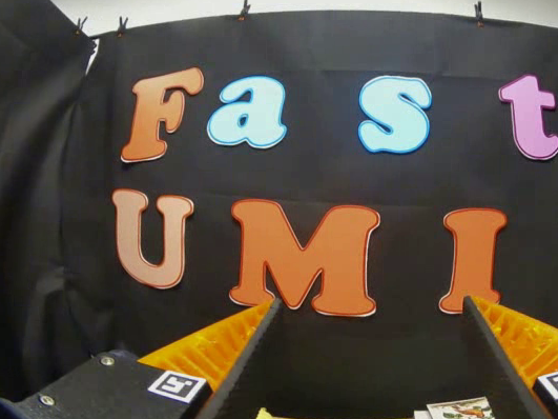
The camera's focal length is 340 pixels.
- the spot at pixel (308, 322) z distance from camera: 80.2 cm
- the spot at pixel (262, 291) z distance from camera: 84.0 cm
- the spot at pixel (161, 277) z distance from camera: 93.8 cm
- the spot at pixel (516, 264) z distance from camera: 68.8 cm
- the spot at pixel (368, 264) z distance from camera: 78.3 cm
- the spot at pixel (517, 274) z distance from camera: 68.4 cm
